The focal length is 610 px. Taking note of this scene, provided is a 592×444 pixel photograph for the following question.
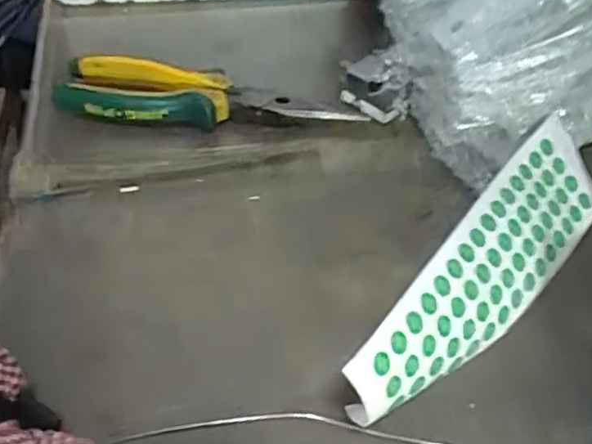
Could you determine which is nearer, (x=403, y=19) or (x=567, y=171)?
(x=567, y=171)

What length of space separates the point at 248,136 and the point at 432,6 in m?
0.139

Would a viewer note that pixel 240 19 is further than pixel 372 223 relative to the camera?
Yes

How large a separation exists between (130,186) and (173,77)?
0.095 m

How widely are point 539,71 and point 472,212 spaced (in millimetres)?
101

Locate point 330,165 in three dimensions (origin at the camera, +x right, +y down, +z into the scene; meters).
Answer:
(0.022, -0.035, 0.379)

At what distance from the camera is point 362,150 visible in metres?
0.392

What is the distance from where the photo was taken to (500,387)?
0.947 feet

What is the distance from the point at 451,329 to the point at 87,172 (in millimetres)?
236

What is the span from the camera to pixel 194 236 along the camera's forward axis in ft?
1.134

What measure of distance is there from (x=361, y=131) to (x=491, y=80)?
8.9 cm

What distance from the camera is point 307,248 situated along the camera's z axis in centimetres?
34.8

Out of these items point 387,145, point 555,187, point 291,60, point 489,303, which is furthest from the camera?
point 291,60

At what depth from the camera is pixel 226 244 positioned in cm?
34.4

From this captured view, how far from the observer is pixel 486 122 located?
14.19 inches

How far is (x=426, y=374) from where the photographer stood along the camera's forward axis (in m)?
0.264

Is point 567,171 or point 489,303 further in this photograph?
point 567,171

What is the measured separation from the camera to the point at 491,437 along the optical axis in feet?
0.889

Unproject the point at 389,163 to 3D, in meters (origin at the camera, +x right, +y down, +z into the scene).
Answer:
(0.059, -0.037, 0.387)

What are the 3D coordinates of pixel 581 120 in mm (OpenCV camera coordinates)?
(170, -60, 364)

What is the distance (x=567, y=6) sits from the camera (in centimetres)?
32.5

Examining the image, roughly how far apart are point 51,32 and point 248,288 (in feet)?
1.172

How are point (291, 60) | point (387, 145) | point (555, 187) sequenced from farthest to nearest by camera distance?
point (291, 60), point (387, 145), point (555, 187)
